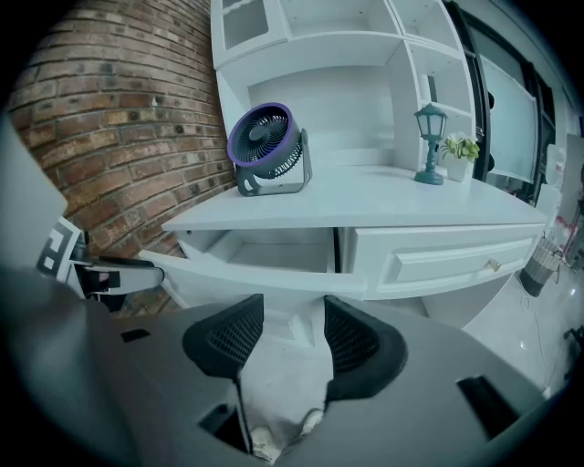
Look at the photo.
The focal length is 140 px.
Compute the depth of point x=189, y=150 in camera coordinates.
Roughly 0.416m from the viewpoint.
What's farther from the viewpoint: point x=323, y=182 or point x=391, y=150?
Point x=391, y=150 is more distant.
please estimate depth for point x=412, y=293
It's roughly 0.185m from the lens.
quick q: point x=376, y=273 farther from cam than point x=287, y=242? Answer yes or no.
No
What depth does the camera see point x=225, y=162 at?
I'd say 0.630m.
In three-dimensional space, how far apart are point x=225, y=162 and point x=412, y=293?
Somewhere around 0.847m.
